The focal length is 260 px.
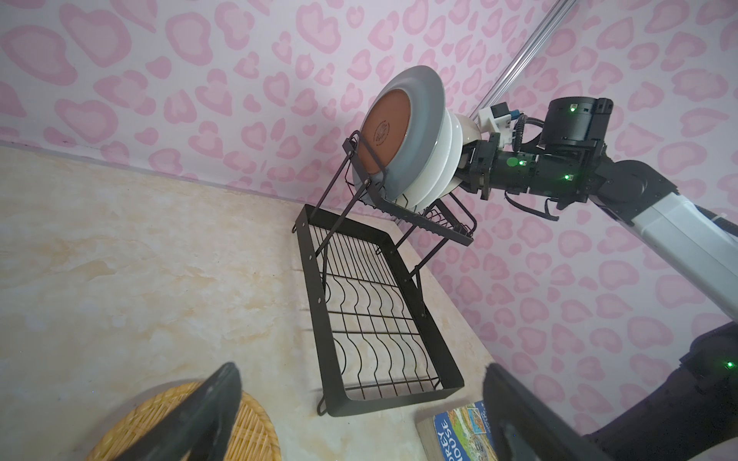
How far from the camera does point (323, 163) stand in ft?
2.405

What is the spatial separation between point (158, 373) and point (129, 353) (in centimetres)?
4.0

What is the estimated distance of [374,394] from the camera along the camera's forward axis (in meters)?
0.430

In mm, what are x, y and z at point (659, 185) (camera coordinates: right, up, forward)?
(353, 49, 303)

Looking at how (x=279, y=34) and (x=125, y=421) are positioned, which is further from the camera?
(x=279, y=34)

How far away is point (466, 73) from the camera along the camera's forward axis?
766mm

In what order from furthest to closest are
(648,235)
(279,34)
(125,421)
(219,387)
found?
(279,34), (648,235), (125,421), (219,387)

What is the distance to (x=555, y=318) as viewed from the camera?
0.712m

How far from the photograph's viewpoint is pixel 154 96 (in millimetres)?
459

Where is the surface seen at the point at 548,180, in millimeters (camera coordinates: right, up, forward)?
(269, 66, 366)

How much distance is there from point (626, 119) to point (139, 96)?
3.519 ft

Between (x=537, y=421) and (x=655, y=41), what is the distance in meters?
0.985

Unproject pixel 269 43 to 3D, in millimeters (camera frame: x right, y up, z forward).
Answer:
(-171, 333, 492)

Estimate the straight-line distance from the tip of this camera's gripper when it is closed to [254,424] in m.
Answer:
0.294

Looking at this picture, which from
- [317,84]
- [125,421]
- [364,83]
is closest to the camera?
[125,421]

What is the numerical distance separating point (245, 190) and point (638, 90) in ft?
3.295

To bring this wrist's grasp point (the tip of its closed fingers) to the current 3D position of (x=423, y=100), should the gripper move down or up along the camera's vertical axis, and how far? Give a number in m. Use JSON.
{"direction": "up", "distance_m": 0.225}

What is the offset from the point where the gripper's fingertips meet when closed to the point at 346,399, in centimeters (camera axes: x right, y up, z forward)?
(-1.6, -15.3, 23.9)

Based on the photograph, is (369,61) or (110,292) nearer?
(110,292)

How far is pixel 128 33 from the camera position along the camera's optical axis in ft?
1.294

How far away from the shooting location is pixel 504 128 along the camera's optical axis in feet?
1.435

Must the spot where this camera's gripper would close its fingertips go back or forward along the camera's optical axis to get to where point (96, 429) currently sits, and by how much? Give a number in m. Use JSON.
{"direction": "forward", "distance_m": 0.153}

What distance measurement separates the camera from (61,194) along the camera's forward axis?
1.244ft

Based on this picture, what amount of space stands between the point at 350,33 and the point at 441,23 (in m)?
0.248

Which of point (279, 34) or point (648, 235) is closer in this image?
point (648, 235)

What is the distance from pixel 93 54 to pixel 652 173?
779 millimetres

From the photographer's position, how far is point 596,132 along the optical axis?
339 mm
